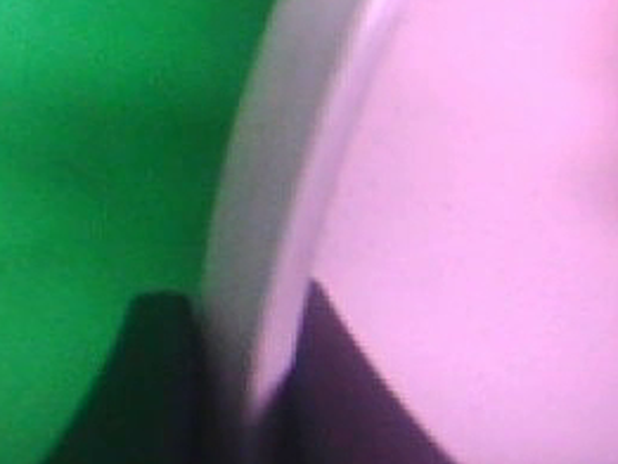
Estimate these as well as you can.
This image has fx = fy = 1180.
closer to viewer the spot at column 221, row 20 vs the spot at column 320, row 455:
The spot at column 320, row 455
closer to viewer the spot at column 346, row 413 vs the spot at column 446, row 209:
The spot at column 346, row 413
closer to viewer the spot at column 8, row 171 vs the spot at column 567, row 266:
The spot at column 567, row 266
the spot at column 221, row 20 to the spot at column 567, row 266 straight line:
70 millimetres
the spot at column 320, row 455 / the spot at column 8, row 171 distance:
100 millimetres
